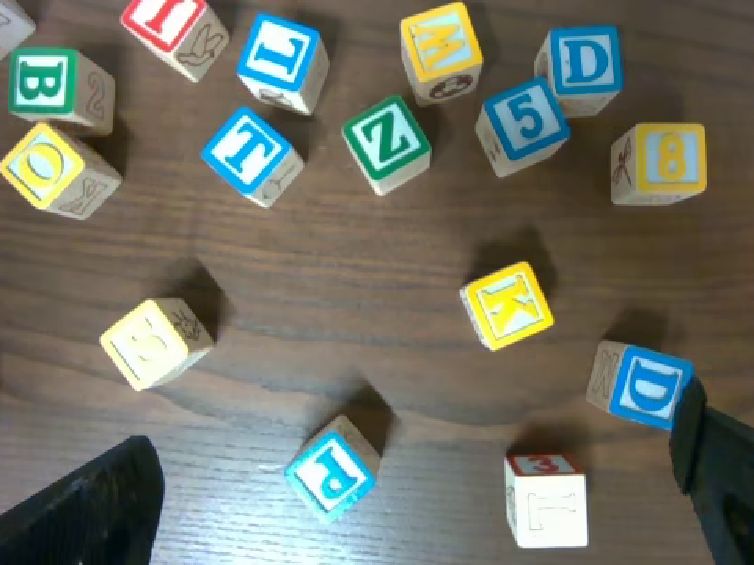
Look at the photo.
1. If a cloth were dragged sideways across the view toward the left, which would be the final one it met, the green block near (44, 65) or the cube near (523, 131)?
The green block.
2. If the cube near (523, 131) were slid straight up to the top edge of the photo, would it still be in the left half?
No.
